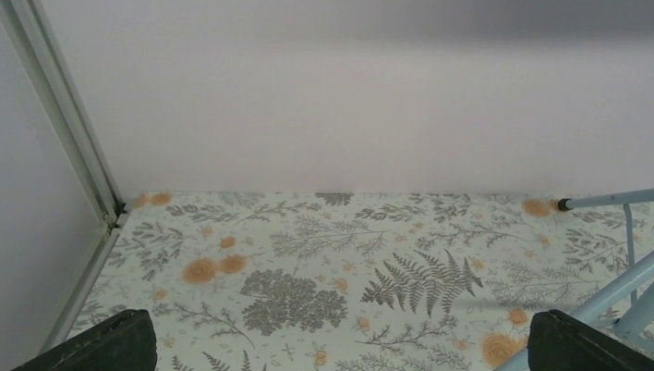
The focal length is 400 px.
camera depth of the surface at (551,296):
0.483 m.
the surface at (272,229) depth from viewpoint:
0.560 m.
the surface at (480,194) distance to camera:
0.627 m.
